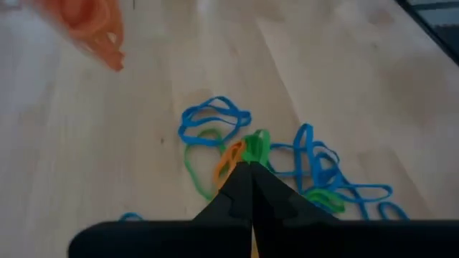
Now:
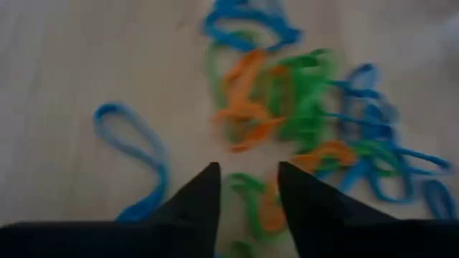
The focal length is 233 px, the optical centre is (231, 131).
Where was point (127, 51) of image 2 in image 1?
[130, 175]
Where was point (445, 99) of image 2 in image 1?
[386, 124]
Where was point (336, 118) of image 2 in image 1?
[290, 174]
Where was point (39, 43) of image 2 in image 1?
[77, 188]
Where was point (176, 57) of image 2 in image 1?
[163, 168]
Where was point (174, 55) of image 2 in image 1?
[161, 166]
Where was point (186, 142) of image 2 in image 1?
hidden
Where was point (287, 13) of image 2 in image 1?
[237, 102]
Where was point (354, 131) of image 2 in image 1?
[307, 181]
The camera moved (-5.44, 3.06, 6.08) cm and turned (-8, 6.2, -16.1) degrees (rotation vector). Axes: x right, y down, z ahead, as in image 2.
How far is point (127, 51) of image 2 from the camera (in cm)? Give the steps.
In image 1: (130, 175)
Lens distortion: small
Without the rotation = (130, 175) rotated by (8, -6.2, 16.1) degrees = (95, 109)
Shift in y = 109 − 51 = 58 px
Pixels from centre = 109 − 131 = -22 px
Depth = (focal length × move down − pixels from centre × move ahead) ÷ shift = (233 × 3.06 − (-22) × 6.08) ÷ 58 = (712.98 − (-133.76)) ÷ 58 = 846.74 ÷ 58 = 14.6 cm
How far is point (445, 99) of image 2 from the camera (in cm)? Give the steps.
In image 1: (386, 124)
Lens distortion: small
Without the rotation = (386, 124) rotated by (8, -6.2, 16.1) degrees = (353, 131)
Shift in x = 353 − 445 = -92 px
Pixels from centre = 353 − 231 = 122 px
Depth = (focal length × move right − pixels from centre × move ahead) ÷ shift = (233 × (-5.44) − 122 × 6.08) ÷ (-92) = (-1267.52 − 741.76) ÷ (-92) = -2009.28 ÷ (-92) = 21.8 cm
